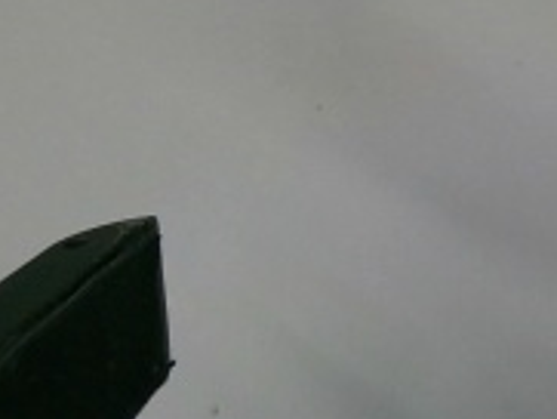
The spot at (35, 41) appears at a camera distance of eleven inches.
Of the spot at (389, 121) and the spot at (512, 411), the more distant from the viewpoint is the spot at (389, 121).
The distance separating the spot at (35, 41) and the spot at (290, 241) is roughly six inches.
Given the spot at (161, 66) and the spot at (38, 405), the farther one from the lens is the spot at (161, 66).
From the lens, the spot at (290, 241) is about seven inches away.
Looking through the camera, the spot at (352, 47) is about nine inches away.
